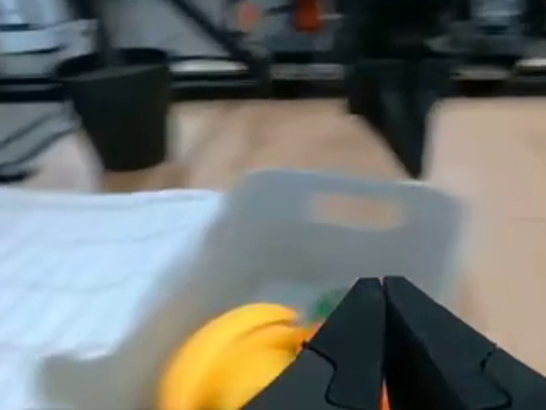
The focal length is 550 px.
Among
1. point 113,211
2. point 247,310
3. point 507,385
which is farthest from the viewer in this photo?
point 113,211

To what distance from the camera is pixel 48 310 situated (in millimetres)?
333

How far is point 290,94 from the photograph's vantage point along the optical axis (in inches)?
27.06

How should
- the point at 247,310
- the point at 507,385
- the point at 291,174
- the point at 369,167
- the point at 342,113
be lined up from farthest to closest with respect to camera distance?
the point at 342,113 → the point at 369,167 → the point at 291,174 → the point at 247,310 → the point at 507,385

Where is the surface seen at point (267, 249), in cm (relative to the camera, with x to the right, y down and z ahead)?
(-0.2, 2.7, 33.9)

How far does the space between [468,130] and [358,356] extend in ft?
1.732

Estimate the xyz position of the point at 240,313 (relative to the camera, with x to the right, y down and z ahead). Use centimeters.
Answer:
(-1.6, 5.7, 28.9)

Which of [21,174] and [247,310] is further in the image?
[21,174]

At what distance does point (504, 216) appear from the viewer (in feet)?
1.323

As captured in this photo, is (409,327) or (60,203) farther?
(60,203)

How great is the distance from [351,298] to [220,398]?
173 millimetres

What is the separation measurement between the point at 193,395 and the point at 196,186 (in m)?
0.266

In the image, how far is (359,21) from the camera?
14.27 inches

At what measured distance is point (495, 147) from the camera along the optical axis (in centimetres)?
51.2

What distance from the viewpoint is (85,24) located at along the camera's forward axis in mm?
651

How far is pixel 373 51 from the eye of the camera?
0.361m

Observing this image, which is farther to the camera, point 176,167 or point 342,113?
point 342,113

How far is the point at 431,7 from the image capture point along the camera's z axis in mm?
353

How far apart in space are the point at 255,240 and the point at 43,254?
0.523 ft

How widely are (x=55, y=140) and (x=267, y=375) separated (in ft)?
1.505

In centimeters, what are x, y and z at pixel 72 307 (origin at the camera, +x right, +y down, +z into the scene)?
(-11.7, 6.0, 33.5)

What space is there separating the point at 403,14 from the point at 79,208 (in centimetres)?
28.4

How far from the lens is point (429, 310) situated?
84 millimetres
